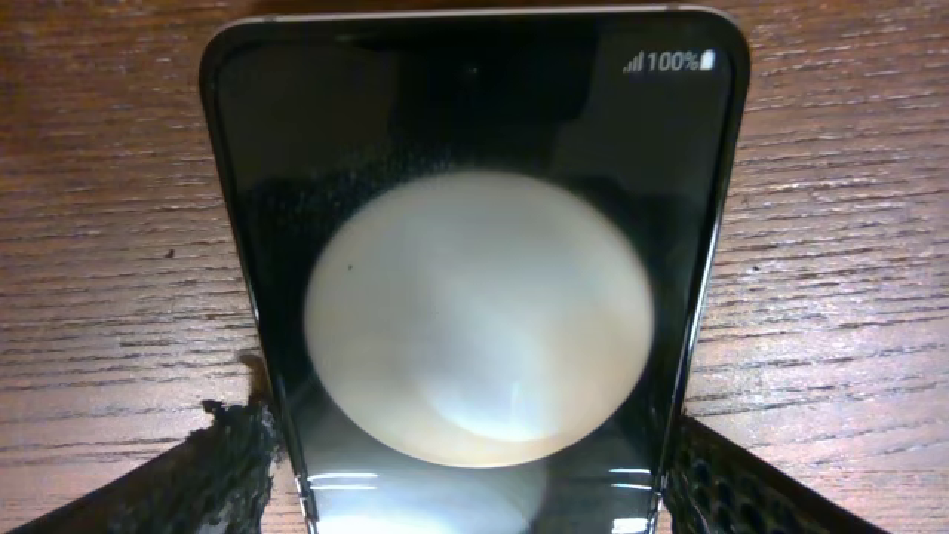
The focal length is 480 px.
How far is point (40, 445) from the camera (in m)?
0.10
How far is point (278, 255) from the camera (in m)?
0.07
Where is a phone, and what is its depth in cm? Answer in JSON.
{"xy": [433, 135], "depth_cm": 6.7}
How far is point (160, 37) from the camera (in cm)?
6.5
